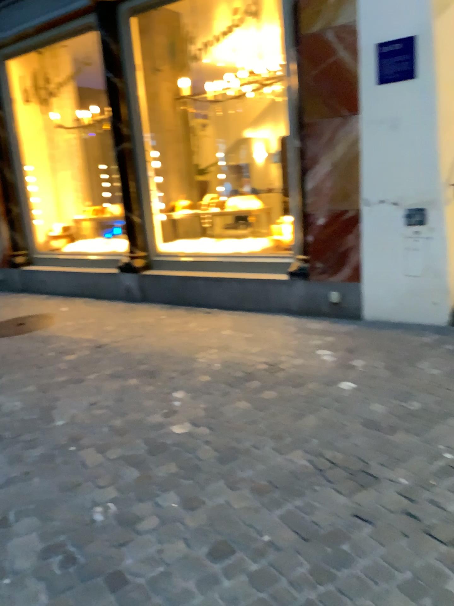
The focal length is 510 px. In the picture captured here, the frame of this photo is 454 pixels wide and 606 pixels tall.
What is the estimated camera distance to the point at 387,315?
13.1ft

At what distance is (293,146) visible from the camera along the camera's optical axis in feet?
13.6

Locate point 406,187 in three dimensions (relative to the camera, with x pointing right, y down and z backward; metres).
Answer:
(1.32, -0.80, -3.72)

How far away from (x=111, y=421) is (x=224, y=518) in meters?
1.11

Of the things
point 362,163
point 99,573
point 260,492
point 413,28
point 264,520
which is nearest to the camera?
point 99,573

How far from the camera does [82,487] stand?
2.24m

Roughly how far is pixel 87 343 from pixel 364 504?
2.87 metres

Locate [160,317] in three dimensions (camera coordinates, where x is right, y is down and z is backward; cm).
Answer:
(-61, 20, -478)

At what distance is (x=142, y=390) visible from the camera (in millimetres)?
3203

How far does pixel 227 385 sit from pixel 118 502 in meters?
1.16

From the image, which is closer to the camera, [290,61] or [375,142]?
[375,142]

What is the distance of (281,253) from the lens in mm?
4684

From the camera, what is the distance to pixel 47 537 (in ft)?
6.38

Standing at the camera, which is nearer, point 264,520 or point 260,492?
point 264,520

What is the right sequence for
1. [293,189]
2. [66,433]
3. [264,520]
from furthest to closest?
[293,189] > [66,433] > [264,520]

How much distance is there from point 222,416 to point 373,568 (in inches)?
49.0

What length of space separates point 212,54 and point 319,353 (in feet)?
9.88

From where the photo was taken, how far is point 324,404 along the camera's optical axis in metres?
2.76

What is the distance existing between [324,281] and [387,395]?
1610 millimetres

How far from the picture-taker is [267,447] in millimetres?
2400

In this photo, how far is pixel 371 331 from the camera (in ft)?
12.7

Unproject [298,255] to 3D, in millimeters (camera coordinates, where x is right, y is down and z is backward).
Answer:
(619, -349, -4379)

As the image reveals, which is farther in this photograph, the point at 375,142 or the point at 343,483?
the point at 375,142
